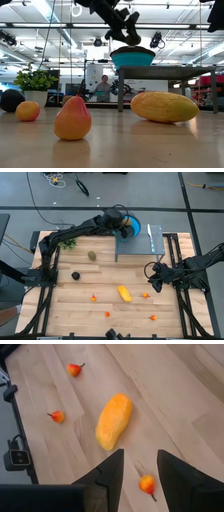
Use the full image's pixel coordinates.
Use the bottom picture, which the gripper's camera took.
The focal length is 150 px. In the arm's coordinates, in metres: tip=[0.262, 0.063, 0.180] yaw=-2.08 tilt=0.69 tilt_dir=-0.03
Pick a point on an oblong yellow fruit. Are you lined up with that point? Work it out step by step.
Oblong yellow fruit: at (113, 421)
Going straight down, the gripper lands at: (172, 462)
Gap right in the image ≈ -0.100 m
Gap up in the image ≈ 0.077 m
Image right, in the arm's axes = (cos(yaw), sin(yaw)) = (cos(-2.08), sin(-2.08)) = (-0.487, -0.873)
Image up, in the arm's axes = (-sin(yaw), cos(yaw)) = (0.873, -0.487)
Move = gap right × image right + gap up × image up = -0.100 × (-0.487, -0.873) + 0.077 × (0.873, -0.487) = (0.116, 0.050) m
Target = tip + move = (0.262, 0.063) + (0.116, 0.050) = (0.378, 0.113) m
Distance to move = √(0.116² + 0.050²) = 0.126 m
Lined up (within 0.02 m)? 0.126 ≥ 0.02, so no
